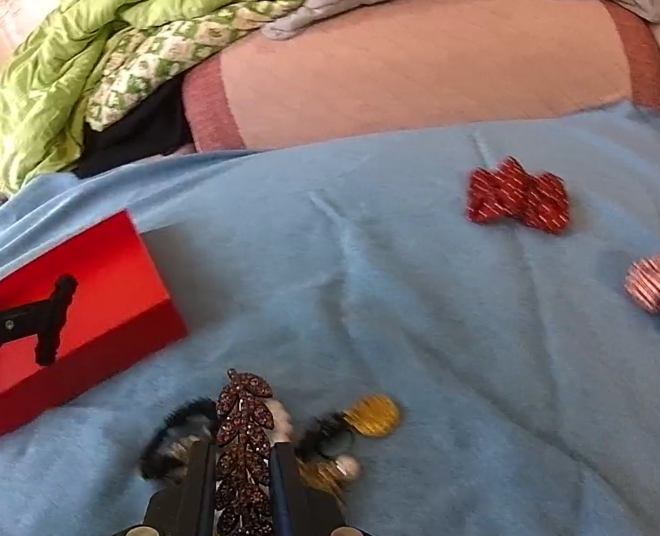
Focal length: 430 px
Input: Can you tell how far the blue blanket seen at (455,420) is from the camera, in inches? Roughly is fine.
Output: roughly 8 inches
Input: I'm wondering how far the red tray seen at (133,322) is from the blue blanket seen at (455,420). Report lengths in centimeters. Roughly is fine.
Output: roughly 22 centimeters
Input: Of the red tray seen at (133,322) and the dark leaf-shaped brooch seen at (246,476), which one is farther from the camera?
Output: the red tray
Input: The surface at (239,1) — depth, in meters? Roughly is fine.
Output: roughly 0.57 meters
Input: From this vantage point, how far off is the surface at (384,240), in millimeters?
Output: roughly 351 millimeters
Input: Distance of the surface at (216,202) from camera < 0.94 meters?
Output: yes
